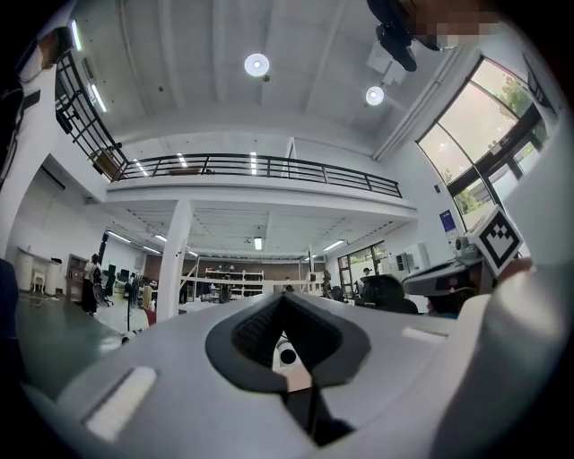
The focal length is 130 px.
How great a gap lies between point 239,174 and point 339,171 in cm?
242.7

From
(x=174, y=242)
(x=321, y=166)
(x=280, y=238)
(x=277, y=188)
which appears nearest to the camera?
(x=174, y=242)

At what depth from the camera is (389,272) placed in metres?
3.313

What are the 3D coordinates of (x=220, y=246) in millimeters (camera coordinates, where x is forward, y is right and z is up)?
(5074, -2552, -759)

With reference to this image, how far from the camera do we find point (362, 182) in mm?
3182

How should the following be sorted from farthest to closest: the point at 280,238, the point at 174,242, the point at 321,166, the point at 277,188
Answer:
the point at 280,238, the point at 321,166, the point at 277,188, the point at 174,242

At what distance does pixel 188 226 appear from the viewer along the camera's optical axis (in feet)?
6.446

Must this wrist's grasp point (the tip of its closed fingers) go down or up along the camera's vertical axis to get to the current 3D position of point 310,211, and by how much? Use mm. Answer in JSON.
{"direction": "up", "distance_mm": 348}

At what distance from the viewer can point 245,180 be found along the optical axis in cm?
214.6

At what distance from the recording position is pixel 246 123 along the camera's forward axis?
323.3 centimetres

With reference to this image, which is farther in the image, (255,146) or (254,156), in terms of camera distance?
(255,146)

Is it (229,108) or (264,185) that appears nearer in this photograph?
(264,185)

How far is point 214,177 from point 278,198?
1.156 meters

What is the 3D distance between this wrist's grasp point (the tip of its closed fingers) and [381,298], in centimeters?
82.9

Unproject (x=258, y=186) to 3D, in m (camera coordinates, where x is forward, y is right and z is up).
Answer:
(2.194, -0.427, 0.676)

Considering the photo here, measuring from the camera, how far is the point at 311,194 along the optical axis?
2375mm

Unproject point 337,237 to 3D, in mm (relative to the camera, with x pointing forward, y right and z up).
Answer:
(4473, 1843, -346)

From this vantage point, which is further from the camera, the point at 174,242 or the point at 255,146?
the point at 255,146

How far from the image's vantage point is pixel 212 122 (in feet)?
10.085

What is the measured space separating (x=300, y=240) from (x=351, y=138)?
156.53 inches

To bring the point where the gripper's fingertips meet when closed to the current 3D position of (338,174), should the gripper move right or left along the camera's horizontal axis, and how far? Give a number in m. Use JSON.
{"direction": "right", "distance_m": 1.304}

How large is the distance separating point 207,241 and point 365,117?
7346 millimetres

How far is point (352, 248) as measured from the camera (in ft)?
18.989

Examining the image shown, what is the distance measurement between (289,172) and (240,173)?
1.013 metres

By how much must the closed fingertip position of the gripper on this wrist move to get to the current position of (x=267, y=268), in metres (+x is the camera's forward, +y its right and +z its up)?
(6.943, -0.895, -2.176)

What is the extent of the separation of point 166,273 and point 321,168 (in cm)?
365.9

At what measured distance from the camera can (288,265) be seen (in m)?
7.273
